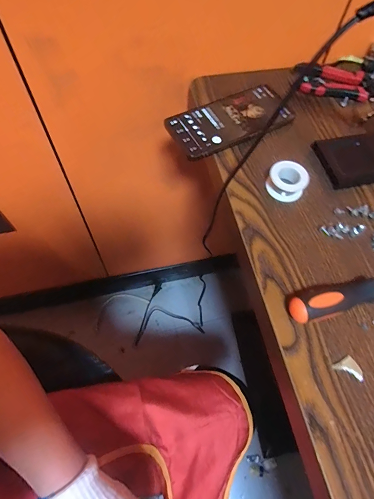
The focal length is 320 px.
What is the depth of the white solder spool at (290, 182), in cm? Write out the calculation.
Edges: (265, 182), (309, 182)
Physical size parallel to the image plane ≈ 5.1 cm
Size in the image = 309 - 265 = 44 px
Distance = focal length * physical size / size in the image = 320 * 5.1 / 44 = 37.1 cm
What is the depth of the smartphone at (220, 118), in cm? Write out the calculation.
Edges: (173, 139), (281, 98)
Physical size parallel to the image plane ≈ 15.2 cm
Size in the image = sqrt((281 - 173)^2 + (139 - 98)^2) = 116 px
Distance = focal length * physical size / size in the image = 320 * 15.2 / 116 = 41.9 cm
